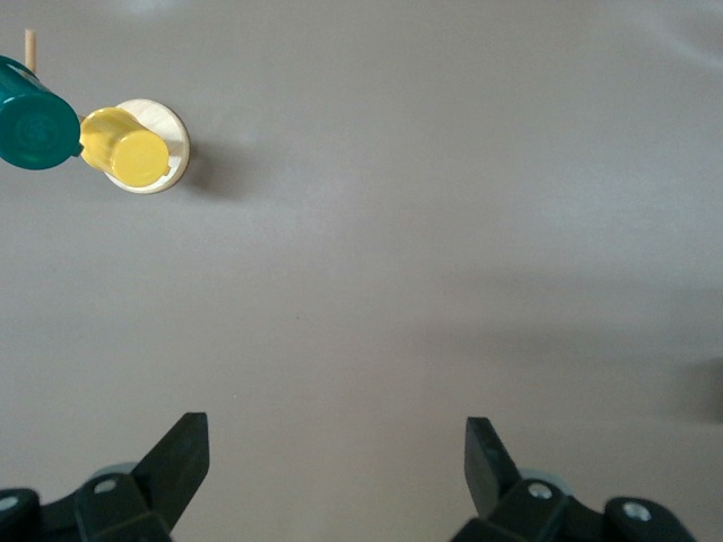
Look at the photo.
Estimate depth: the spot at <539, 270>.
About 62 cm

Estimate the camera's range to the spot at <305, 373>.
About 65 cm

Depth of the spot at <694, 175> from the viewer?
About 60 cm

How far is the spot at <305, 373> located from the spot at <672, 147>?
About 61 cm

